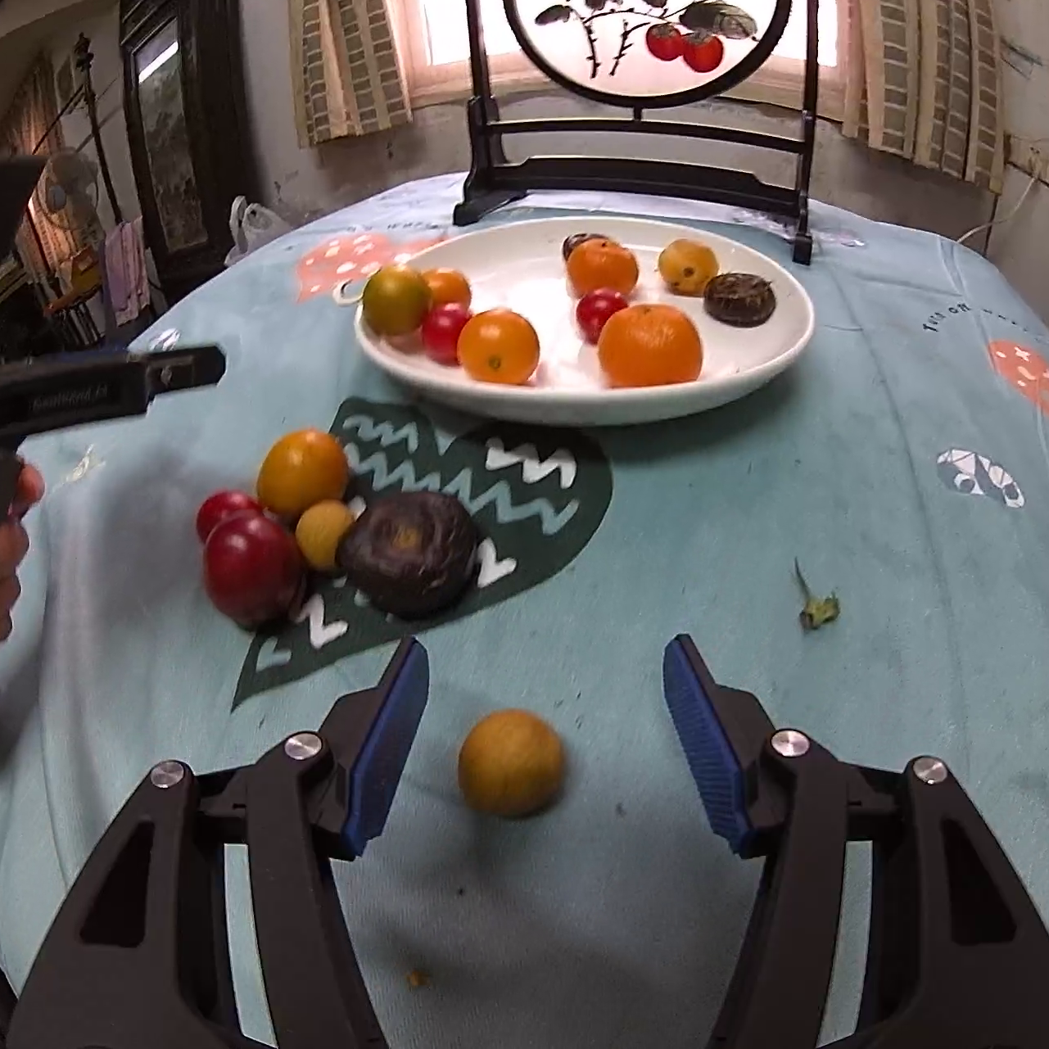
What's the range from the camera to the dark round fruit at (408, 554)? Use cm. 15.6
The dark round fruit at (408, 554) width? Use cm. 4.5
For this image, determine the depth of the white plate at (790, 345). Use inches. 8.3
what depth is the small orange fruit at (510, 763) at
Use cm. 10.9
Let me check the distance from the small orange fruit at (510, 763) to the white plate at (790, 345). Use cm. 21.3
